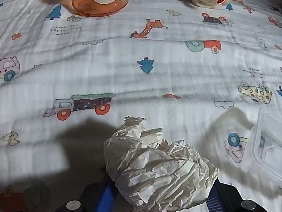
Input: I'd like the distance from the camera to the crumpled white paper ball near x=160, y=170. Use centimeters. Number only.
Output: 8.9
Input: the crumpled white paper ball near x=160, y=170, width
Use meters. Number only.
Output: 0.057
